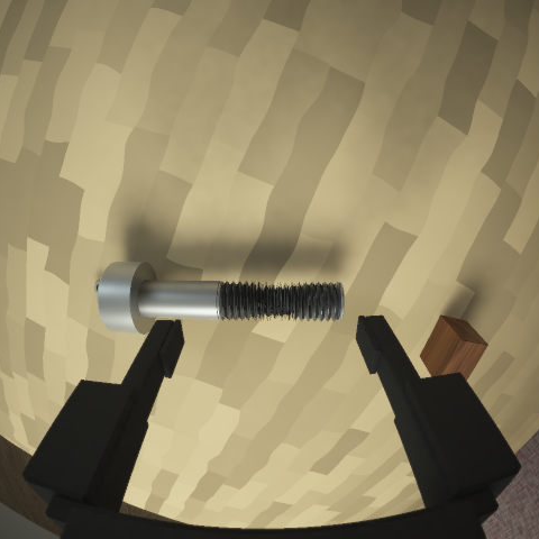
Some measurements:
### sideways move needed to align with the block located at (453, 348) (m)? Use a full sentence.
Taken left-right from the claw, the block located at (453, 348) is located 0.104m right.

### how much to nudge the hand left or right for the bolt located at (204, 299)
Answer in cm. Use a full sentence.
Lining my fingers up with the bolt located at (204, 299) takes a sideways move of 3.0cm left.

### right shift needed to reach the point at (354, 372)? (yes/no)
yes

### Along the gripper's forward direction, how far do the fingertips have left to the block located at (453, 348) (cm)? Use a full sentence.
The approach depth from the fingertips to the block located at (453, 348) is about 2.2cm.

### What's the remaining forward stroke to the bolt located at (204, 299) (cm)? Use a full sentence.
The forward distance from the fingertips along the approach axis to the bolt located at (204, 299) is 2.7cm.

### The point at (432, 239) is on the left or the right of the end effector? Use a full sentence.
Relative to the gripper, the point at (432, 239) is on the right.

